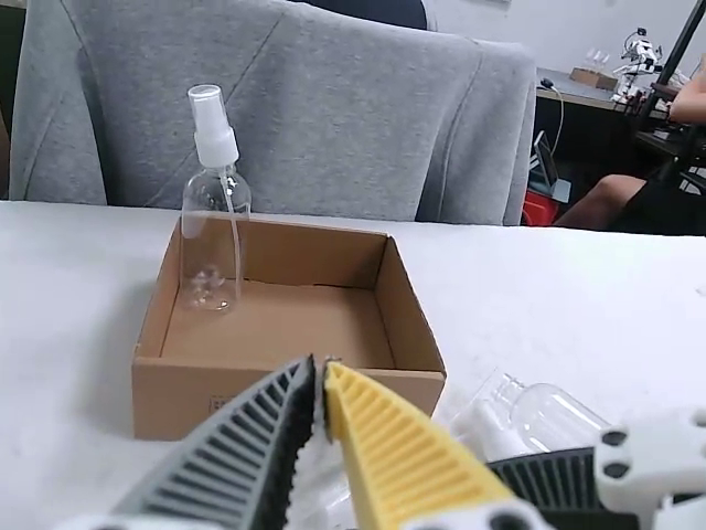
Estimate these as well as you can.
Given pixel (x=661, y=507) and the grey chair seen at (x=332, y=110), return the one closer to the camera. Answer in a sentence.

Depth-wise, of pixel (x=661, y=507) and the grey chair seen at (x=332, y=110), the nearer is pixel (x=661, y=507).

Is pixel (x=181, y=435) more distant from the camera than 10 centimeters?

Yes.

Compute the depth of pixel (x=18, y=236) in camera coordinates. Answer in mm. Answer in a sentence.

Pixel (x=18, y=236) is at a depth of 375 millimeters.

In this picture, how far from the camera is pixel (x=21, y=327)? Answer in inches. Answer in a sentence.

Looking through the camera, pixel (x=21, y=327) is about 11.8 inches away.

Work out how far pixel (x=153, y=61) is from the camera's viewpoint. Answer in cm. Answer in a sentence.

Along the camera's viewing axis, pixel (x=153, y=61) is 38.8 centimeters out.

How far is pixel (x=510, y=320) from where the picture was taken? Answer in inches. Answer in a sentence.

The estimated depth of pixel (x=510, y=320) from the camera is 15.5 inches.

